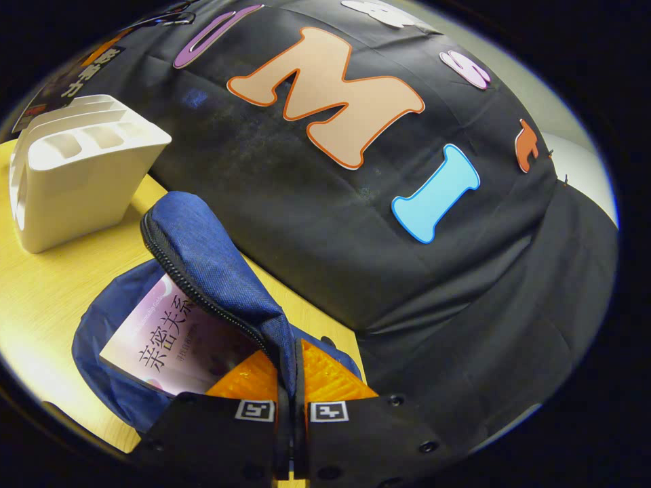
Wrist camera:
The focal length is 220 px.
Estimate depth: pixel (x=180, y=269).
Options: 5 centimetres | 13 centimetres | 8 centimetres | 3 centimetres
8 centimetres
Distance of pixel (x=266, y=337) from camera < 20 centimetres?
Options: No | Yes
Yes
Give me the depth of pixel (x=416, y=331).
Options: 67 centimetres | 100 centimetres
67 centimetres
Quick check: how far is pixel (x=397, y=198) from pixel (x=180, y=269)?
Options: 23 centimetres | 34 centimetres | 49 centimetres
49 centimetres
